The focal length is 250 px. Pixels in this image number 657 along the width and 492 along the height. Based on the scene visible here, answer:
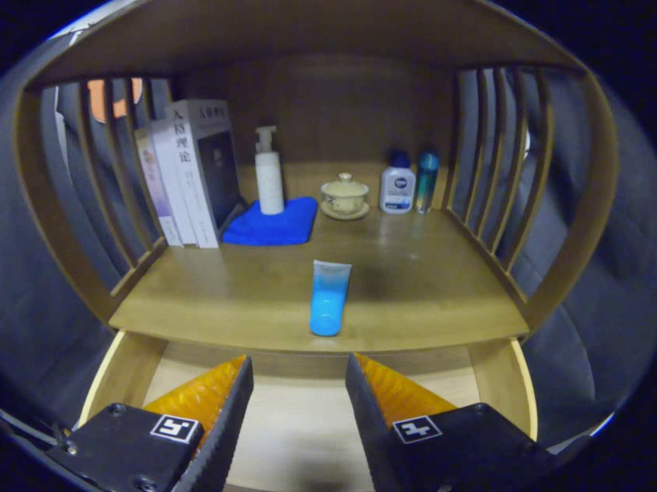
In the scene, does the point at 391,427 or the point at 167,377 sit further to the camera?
the point at 167,377

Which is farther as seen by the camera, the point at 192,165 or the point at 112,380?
the point at 192,165

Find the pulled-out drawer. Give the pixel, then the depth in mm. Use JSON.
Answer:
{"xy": [298, 430], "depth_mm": 221}

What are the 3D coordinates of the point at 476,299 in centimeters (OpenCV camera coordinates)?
(18.2, 7.0, 26.4)

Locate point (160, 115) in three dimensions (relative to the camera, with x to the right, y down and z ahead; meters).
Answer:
(-0.283, -0.271, 0.309)

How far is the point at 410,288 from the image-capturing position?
11.33 inches

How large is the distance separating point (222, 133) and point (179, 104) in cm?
12.9

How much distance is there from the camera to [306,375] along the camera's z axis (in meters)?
0.297

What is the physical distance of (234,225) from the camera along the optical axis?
1.255ft

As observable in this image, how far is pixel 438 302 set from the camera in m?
0.263

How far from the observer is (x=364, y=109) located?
1.273 ft

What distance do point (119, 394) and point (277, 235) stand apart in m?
0.357

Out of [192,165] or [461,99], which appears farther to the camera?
[461,99]

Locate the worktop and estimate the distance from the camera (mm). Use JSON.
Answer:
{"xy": [424, 303], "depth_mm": 263}

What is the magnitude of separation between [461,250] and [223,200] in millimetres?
398

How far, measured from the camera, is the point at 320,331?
224mm

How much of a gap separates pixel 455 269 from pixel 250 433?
0.364 m

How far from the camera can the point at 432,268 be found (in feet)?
1.055

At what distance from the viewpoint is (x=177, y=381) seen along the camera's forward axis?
26.2cm
